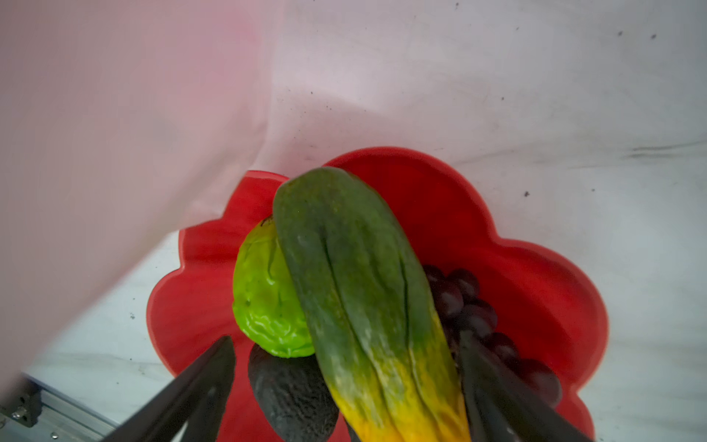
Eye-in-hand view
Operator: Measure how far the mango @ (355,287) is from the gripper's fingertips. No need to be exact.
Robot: About 34mm.
